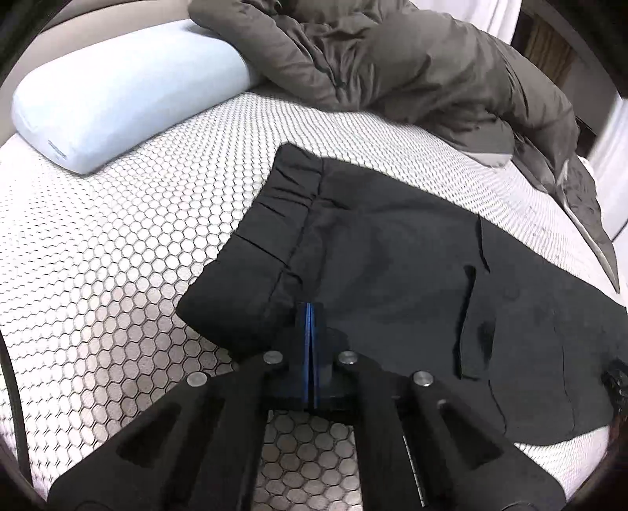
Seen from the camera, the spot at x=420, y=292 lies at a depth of 15 centimeters.
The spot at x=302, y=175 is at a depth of 21 centimeters.
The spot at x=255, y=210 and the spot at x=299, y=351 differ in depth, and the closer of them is the spot at x=299, y=351.
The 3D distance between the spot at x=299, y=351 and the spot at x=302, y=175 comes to 16 centimeters.
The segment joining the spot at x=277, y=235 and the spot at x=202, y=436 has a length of 13 centimeters.
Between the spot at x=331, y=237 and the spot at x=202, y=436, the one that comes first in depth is the spot at x=202, y=436.
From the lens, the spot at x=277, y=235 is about 16 centimeters away.
